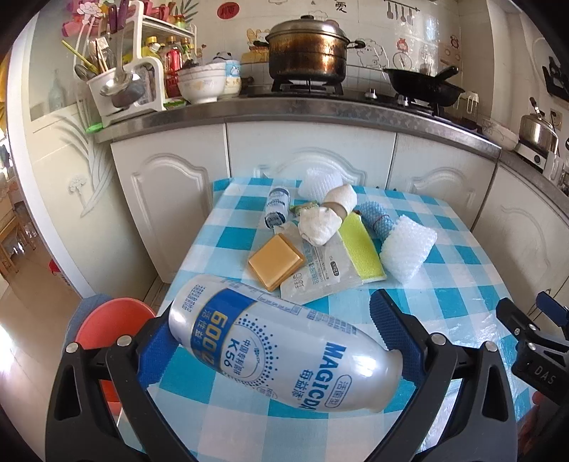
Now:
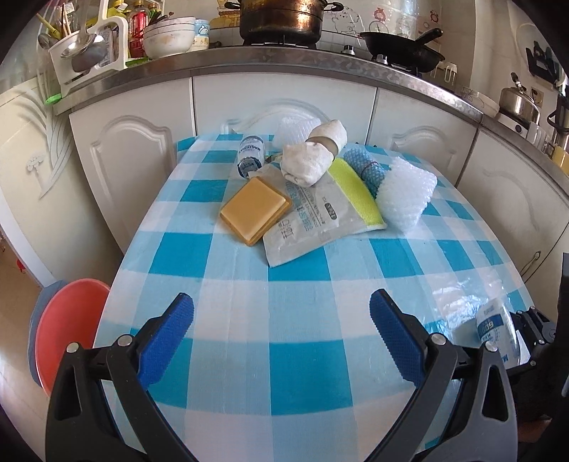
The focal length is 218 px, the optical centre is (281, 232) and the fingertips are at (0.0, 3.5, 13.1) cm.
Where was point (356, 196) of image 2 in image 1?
[360, 254]
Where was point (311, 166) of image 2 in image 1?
[321, 231]
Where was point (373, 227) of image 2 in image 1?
[374, 279]
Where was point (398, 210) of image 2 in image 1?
[397, 264]
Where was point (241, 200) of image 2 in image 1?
[265, 254]
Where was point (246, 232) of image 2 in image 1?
[267, 280]
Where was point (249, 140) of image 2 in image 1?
[275, 193]
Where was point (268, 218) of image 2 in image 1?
[285, 271]
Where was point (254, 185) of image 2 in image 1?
[276, 241]
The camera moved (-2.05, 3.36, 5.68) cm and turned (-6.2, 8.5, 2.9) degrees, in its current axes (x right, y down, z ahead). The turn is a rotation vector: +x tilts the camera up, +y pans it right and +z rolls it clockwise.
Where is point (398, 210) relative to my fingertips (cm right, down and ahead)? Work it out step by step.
In image 1: (397, 264)
Lens distortion: significant, but it mostly cancels in the depth
Without the rotation = (397, 264) rotated by (6.2, -8.5, -2.9) degrees = (358, 234)
Disparity in x = 358 - 398 = -40 px
Pixels from centre = 358 - 281 = 77 px
Depth = (focal length * move right - pixels from centre * move ahead) / disparity = (218 * (-2.05) - 77 * 5.68) / (-40) = (-446.9 - 437.36) / (-40) = -884.26 / (-40) = 22.1 cm
Right of the camera: about 13.2 cm
Down from the camera: about -2.4 cm
Offset = (right, down, depth) - fingertips = (13.2, -2.4, 22.1) - (0.0, 3.5, 13.1) = (13.2, -5.9, 9.0) cm
Is that point where the fingertips would close? no
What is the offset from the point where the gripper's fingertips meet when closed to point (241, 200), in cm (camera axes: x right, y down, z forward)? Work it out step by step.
In image 1: (265, 254)
Lens distortion: small
Without the rotation = (265, 254) rotated by (6.2, -8.5, -2.9) degrees = (233, 232)
Disparity in y = 232 - 200 = 32 px
Pixels from centre = 232 - 232 = 0 px
Depth = (focal length * move down - pixels from centre * move ahead) / disparity = (218 * 3.36 - 0 * 5.68) / 32 = (732.48 - 0) / 32 = 732.48 / 32 = 22.9 cm
Right of the camera = (x - centre x) * depth / focal length = (241 - 281) * 22.9 / 218 = -4.2 cm
Down from the camera = (y - centre y) * depth / focal length = (200 - 232) * 22.9 / 218 = -3.4 cm
Offset = (right, down, depth) - fingertips = (-4.2, -3.4, 22.9) - (0.0, 3.5, 13.1) = (-4.2, -6.9, 9.8) cm
Is that point where the fingertips would close? no
